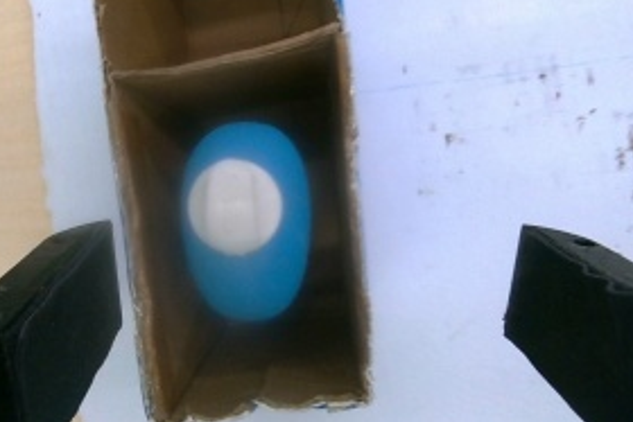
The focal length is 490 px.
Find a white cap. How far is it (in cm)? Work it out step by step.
Pixel: (233, 195)
Opposite edges: (235, 159), (235, 253)
Size in pixels = 253 − 159 = 94 px
Actual size ≈ 3.3 cm
Distance from the camera = focal length × actual size ÷ size in pixels = 490 × 3.3 ÷ 94 = 17.2 cm
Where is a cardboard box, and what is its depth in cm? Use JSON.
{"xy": [224, 37], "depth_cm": 35.9}
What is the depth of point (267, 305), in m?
0.196
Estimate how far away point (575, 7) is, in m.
0.336
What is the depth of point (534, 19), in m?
0.339
